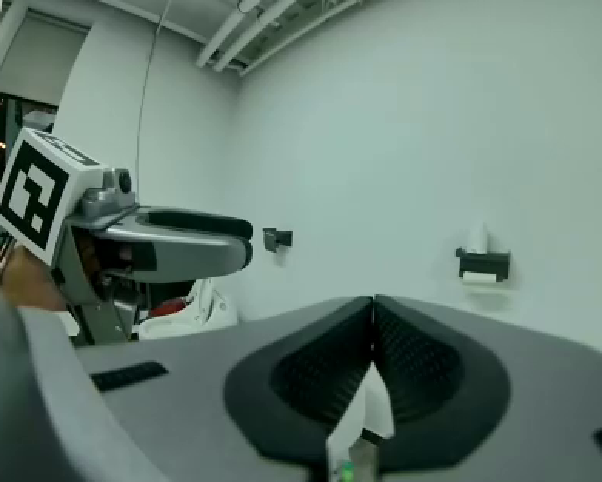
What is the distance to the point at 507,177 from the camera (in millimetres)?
524

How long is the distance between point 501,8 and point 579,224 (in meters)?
0.900

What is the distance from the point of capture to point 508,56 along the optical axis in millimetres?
424

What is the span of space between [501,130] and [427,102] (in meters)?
0.322

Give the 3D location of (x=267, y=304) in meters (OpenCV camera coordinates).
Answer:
(-0.228, 0.416, 1.619)

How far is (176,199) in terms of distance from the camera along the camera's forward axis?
6.349 ft

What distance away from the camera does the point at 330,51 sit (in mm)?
1127

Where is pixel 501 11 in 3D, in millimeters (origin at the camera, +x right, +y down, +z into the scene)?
(723, -870, 385)

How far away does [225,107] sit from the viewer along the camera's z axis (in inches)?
83.22

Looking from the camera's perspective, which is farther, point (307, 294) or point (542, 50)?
point (307, 294)

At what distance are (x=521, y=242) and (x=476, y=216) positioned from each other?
0.170 meters

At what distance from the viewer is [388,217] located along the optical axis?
0.891 metres

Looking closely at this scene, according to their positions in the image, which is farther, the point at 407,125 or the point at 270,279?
the point at 270,279

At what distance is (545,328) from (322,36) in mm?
1932

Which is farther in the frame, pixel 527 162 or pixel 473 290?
pixel 473 290

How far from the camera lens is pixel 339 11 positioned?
0.967 metres

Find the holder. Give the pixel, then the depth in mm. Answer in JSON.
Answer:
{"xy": [482, 265], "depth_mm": 569}

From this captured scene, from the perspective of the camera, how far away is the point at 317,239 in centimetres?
121.9
